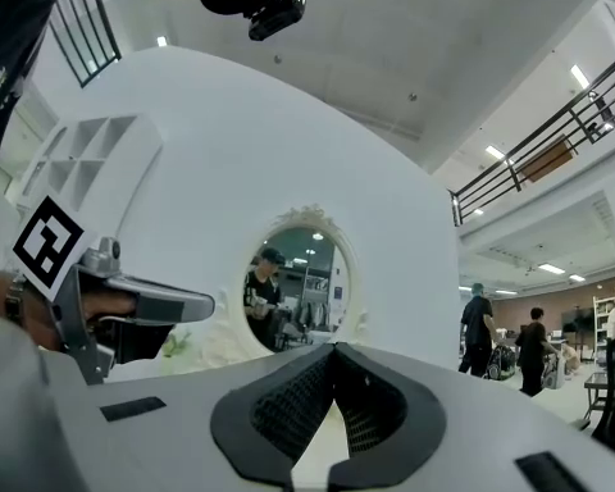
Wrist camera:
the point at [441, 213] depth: 103 cm
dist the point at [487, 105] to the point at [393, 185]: 382 cm
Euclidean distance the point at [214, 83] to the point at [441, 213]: 184 cm
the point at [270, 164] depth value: 95 cm
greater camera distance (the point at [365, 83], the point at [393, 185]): the point at [365, 83]
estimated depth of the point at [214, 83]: 115 cm
